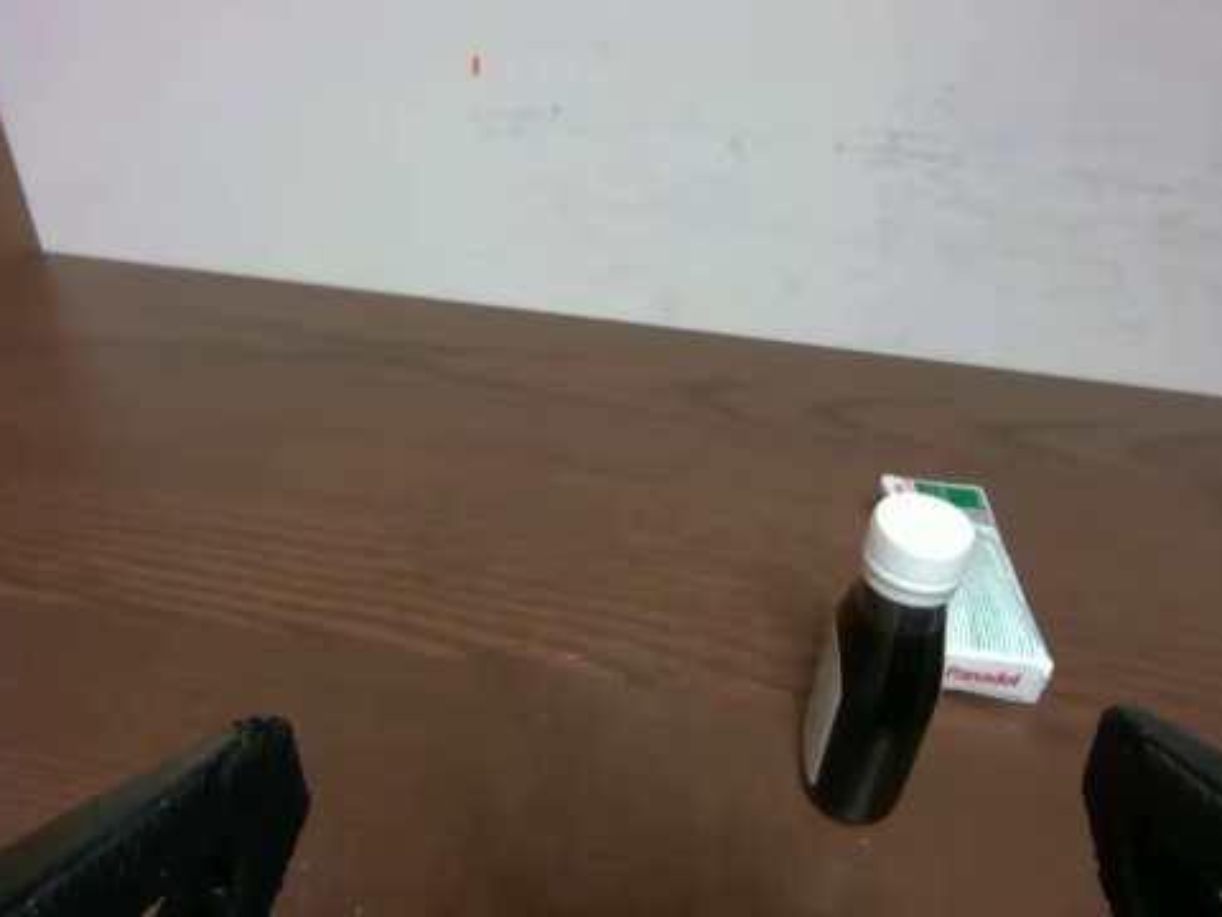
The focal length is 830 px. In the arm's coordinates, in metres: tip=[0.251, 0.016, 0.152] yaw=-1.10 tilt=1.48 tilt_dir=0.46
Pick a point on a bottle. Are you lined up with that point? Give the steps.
Bottle: pixel (877, 689)
Where the gripper would land if lowered straight down: below the picture
Error right in the picture ~ 0.072 m
Error up in the picture ~ 0.111 m
Picture right, in the arm's axes = (cos(yaw), sin(yaw)) = (cos(-1.10), sin(-1.10)) = (0.454, -0.891)
Picture up, in the arm's axes = (-sin(yaw), cos(yaw)) = (0.891, 0.454)
Move = error right * picture right + error up * picture up = 0.072 * (0.454, -0.891) + 0.111 * (0.891, 0.454) = (0.132, -0.014) m
Goal = tip + move = (0.251, 0.016) + (0.132, -0.014) = (0.383, 0.002) m
Length of the move = sqrt(0.132**2 + (-0.014)**2) = 0.133 m
Lined up (within 0.02 m)? 0.133 >= 0.02, so no
